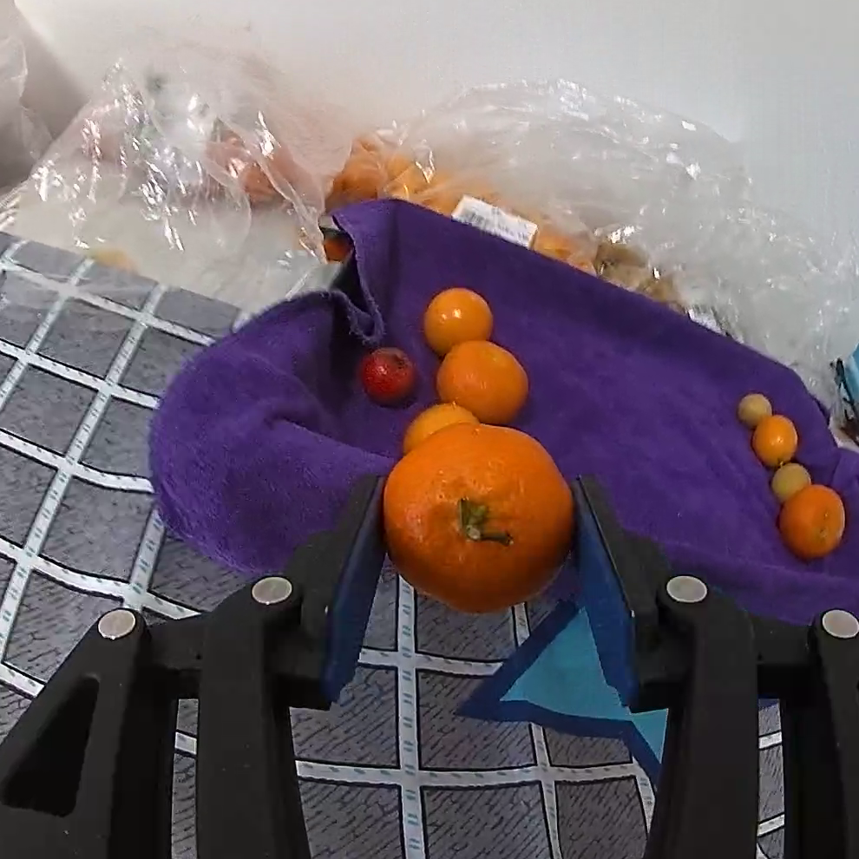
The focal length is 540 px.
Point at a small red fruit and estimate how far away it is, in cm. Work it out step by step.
Position in the image: (387, 373)
Edge pixels: (387, 348), (387, 405)
Size in the image = 405 - 348 = 57 px
Actual size ≈ 2.3 cm
Depth = focal length × actual size / size in the image = 540 × 2.3 / 57 = 21.8 cm
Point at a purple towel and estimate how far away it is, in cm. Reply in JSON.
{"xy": [617, 376], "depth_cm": 31.6}
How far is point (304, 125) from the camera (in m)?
0.304
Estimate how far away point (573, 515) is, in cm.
10.8
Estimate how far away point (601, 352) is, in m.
0.331
